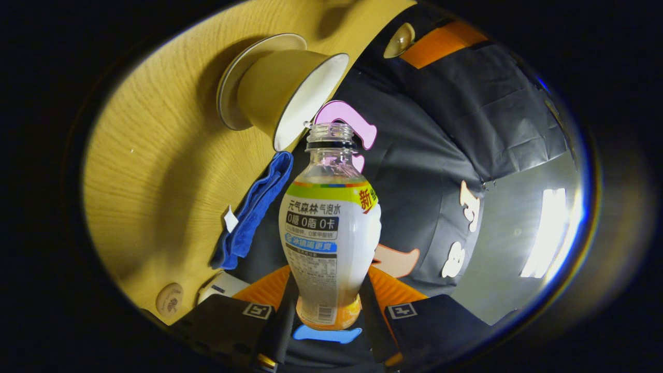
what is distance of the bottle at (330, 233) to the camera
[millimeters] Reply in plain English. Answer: Its depth is about 75 millimetres.
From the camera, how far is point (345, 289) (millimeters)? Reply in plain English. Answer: Its depth is about 89 millimetres.
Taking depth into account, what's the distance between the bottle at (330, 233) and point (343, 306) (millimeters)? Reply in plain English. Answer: Roughly 79 millimetres in a straight line.
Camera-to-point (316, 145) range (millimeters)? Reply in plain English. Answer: 93 millimetres.
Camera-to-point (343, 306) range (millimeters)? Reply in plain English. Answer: About 96 millimetres.
